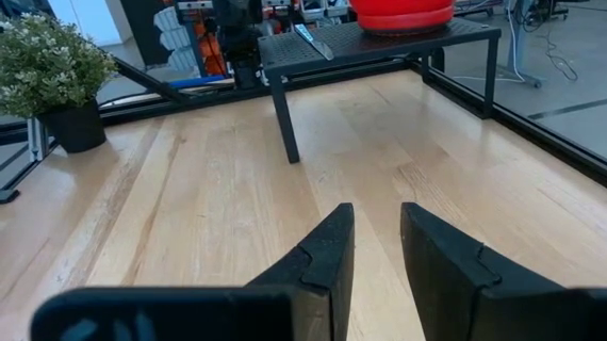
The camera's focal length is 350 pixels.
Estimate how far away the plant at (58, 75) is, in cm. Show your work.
True size ≈ 13.8 cm
Edge pixels: (58, 20), (58, 109)
Size in pixels = 109 - 20 = 89 px
Depth = focal length × true size / size in pixels = 350 × 13.8 / 89 = 54.3 cm
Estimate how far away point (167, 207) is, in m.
0.421
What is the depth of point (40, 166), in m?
0.560
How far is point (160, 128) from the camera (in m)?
0.647
